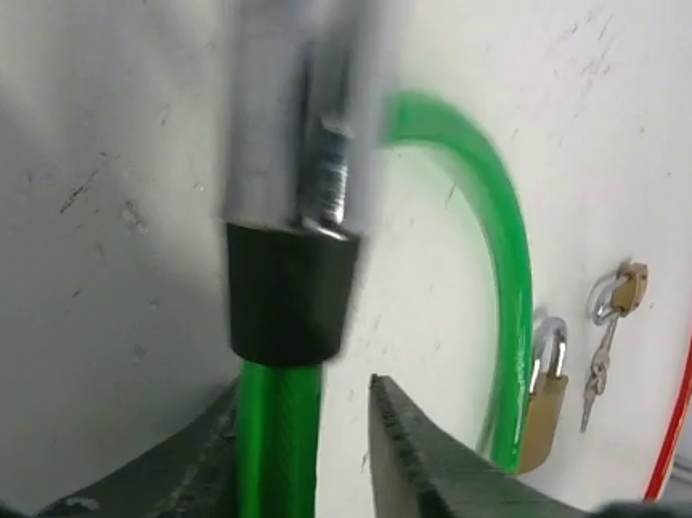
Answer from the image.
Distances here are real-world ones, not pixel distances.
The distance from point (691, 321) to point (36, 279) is 717 millimeters.
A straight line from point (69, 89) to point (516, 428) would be 239 millimeters long.
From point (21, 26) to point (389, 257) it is 115 millimeters.
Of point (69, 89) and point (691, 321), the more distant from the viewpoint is point (691, 321).
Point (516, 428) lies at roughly 280 millimeters from the camera.
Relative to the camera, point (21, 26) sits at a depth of 94 millimeters.
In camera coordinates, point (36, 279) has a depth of 102 millimeters.
